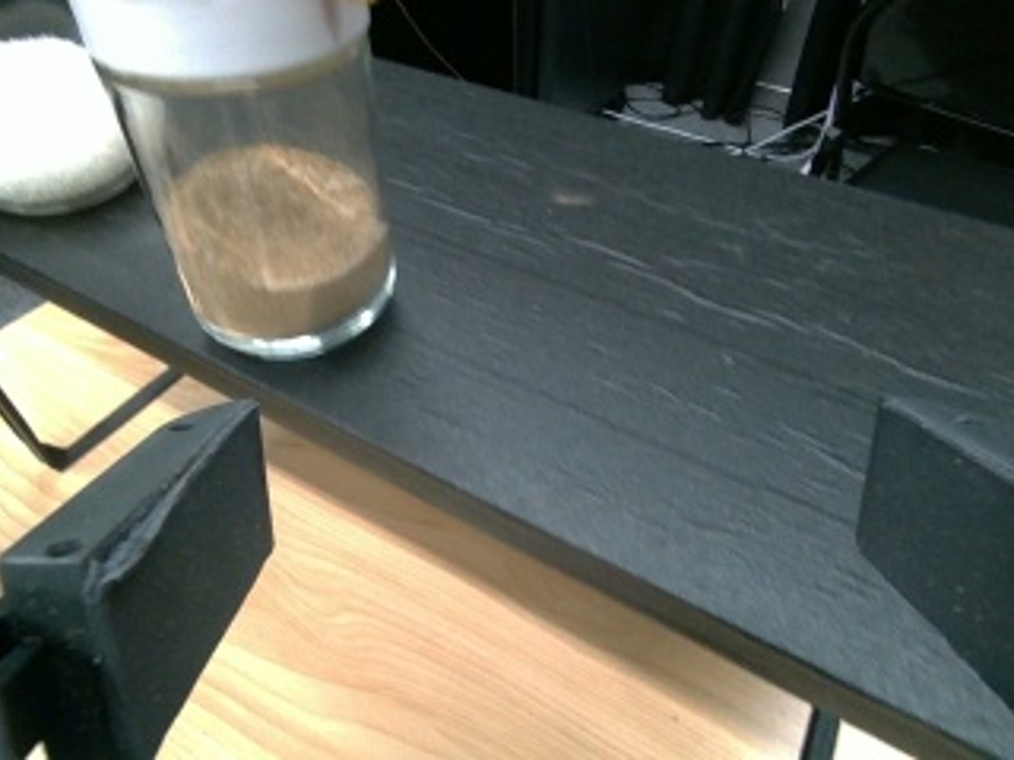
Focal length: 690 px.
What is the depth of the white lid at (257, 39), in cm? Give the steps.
Physical span ≈ 5.5 cm
Edges: (83, 39), (353, 39)
Apparent span = 353 − 83 = 270 px
Distance = focal length × physical span / apparent span = 690 × 5.5 / 270 = 14.1 cm
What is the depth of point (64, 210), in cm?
24.1
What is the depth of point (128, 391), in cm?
47.1
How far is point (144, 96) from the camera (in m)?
0.14
